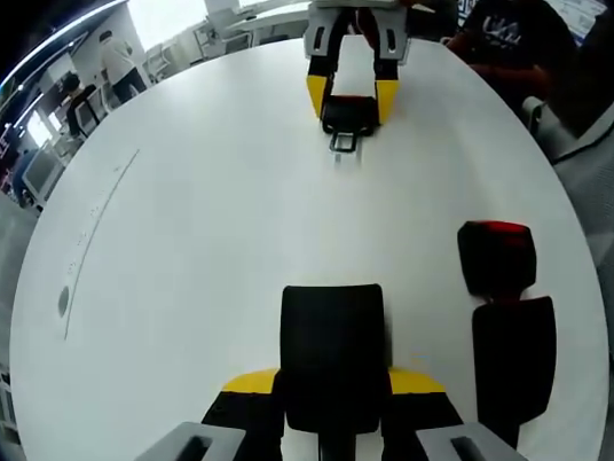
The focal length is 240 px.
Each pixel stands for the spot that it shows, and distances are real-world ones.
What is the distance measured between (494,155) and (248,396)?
0.270 meters

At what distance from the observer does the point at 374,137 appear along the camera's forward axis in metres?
0.208

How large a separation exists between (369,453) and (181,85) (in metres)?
0.655

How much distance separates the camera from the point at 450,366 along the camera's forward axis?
104 mm

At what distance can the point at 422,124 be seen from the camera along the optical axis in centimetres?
21.2

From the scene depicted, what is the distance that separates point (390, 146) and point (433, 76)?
214mm

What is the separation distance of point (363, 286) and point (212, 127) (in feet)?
0.871

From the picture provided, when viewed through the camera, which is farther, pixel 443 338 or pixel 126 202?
pixel 126 202

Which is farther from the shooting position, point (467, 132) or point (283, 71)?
point (283, 71)

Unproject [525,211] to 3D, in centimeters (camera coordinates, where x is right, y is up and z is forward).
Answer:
(18.2, 2.2, 14.3)

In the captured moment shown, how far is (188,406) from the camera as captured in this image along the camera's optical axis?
11.4 cm

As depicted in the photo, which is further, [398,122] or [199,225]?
[398,122]

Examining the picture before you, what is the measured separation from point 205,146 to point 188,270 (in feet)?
0.491

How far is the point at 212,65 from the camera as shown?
463 mm

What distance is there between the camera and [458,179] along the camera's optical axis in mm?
169

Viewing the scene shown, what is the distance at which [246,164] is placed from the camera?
0.213 meters

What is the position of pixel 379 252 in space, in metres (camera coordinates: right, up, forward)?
(0.046, -0.014, 0.148)

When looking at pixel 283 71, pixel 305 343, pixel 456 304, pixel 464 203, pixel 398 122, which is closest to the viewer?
pixel 305 343

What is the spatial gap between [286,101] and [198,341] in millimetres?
267

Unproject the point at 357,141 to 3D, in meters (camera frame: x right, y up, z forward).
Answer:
(0.044, 0.081, 0.206)

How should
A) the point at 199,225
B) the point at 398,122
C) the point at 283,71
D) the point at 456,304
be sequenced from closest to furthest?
the point at 456,304, the point at 199,225, the point at 398,122, the point at 283,71

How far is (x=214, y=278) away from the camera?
6.25 inches

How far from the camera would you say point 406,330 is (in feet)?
0.395
